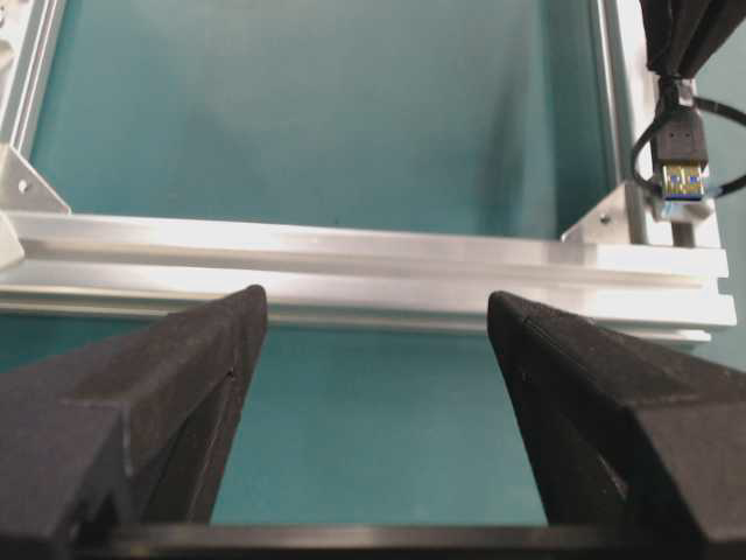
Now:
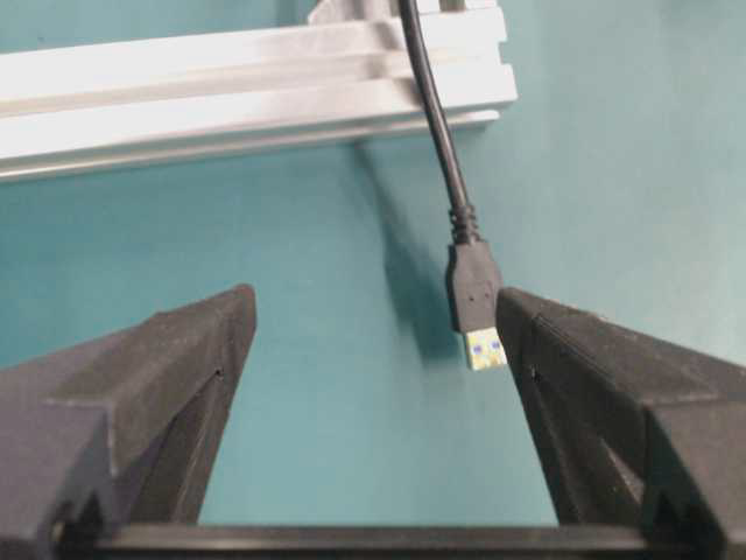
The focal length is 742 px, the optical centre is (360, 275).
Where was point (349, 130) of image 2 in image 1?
hidden
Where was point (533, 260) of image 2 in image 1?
hidden
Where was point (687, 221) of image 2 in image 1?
out of view
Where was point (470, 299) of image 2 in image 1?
hidden
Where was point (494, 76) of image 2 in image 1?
[712, 302]
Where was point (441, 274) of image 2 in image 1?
hidden
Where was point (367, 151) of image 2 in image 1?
hidden
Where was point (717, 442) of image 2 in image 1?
on the gripper
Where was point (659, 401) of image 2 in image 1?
on the gripper
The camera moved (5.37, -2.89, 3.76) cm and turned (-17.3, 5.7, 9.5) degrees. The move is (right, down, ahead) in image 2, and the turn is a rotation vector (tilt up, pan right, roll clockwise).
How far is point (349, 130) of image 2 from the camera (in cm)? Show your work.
In image 1: hidden, so can't triangulate
Depth by eye ≈ 23.7 cm
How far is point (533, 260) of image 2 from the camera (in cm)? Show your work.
In image 1: hidden, so can't triangulate
Depth by eye ≈ 25.7 cm
